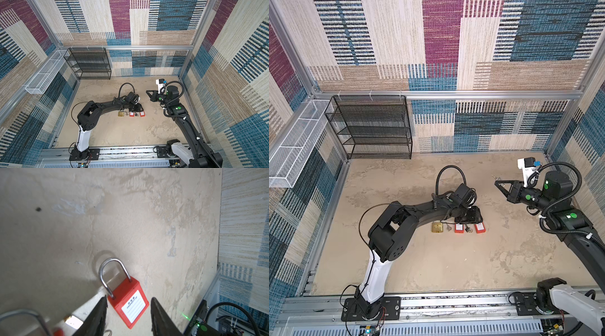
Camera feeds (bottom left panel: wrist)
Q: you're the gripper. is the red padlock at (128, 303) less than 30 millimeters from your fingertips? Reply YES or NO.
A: YES
